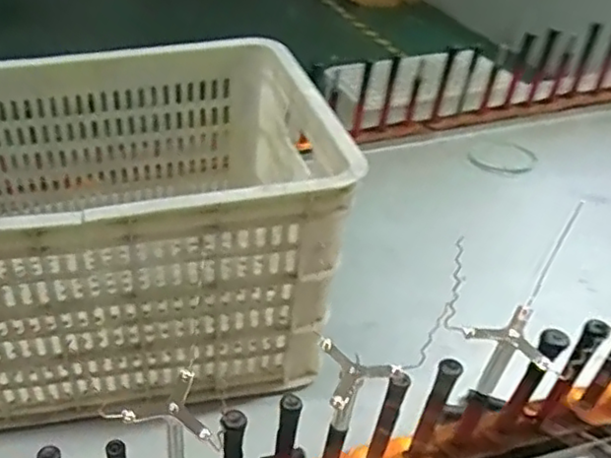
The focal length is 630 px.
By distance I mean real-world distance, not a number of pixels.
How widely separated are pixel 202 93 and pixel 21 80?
9.30 inches

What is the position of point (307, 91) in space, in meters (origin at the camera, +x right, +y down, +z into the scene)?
(-0.003, -0.150, 0.741)

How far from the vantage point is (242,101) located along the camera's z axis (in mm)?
888

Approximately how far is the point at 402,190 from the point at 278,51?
382mm

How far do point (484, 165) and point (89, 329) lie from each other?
0.812 metres

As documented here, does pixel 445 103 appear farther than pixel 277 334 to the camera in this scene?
Yes

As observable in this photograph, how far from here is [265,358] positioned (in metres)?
0.723

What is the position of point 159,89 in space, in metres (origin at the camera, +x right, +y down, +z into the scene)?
(-0.196, -0.184, 0.842)

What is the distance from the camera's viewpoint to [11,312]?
1.906ft

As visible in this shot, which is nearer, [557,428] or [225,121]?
[557,428]

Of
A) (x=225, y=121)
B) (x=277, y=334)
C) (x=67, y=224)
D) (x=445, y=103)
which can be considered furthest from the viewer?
(x=445, y=103)

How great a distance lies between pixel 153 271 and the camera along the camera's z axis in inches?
23.55

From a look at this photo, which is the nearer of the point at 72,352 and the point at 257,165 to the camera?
the point at 72,352

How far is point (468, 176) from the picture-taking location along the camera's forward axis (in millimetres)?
1176

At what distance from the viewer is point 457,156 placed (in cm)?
121.7

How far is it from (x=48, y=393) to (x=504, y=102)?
1017 mm

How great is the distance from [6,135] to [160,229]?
1.320 feet

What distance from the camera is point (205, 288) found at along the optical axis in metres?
0.626

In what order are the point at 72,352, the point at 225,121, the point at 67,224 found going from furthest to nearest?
the point at 225,121 > the point at 72,352 > the point at 67,224

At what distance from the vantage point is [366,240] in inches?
40.56

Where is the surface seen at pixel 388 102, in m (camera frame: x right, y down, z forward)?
(0.139, -0.222, 1.238)

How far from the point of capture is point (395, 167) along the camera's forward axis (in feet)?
3.820

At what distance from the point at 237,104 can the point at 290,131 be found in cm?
12.3
